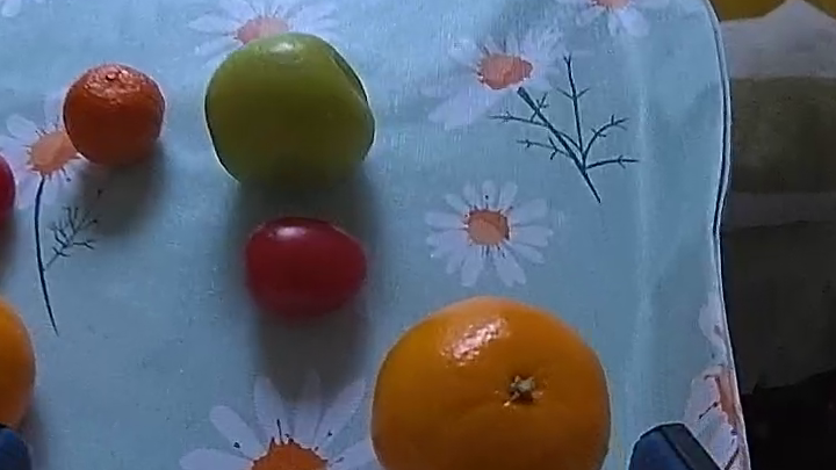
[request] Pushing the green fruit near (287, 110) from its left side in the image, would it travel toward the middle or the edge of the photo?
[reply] the middle
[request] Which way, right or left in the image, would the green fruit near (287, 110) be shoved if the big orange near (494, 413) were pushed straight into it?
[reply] left
